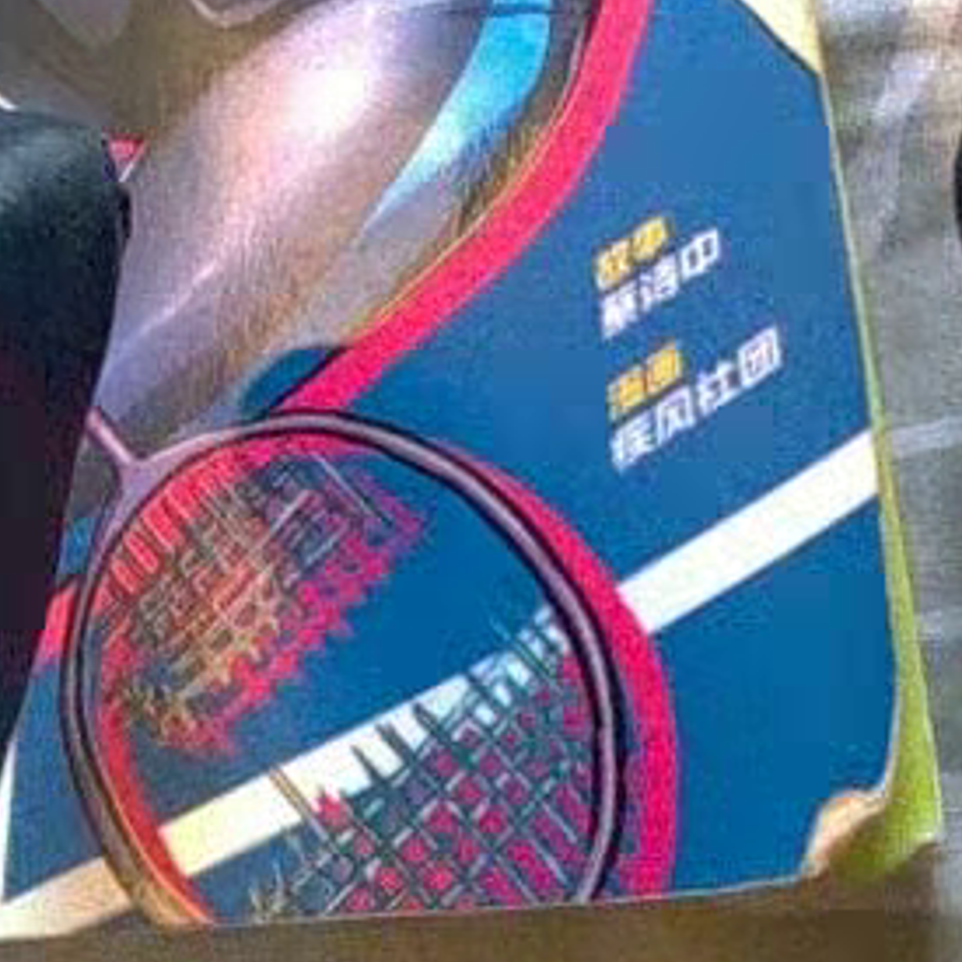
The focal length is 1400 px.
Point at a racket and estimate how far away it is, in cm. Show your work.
Pixel: (344, 690)
Edges: (359, 420), (368, 909)
Span in pixels = √((368 - 359)² + (909 - 420)²) = 489 px
Physical span ≈ 3.5 cm
Distance = focal length · physical span / span in pixels = 1400 · 3.5 / 489 = 10.0 cm
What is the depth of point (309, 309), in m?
0.111
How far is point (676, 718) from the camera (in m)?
0.092
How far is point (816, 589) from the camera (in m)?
0.091
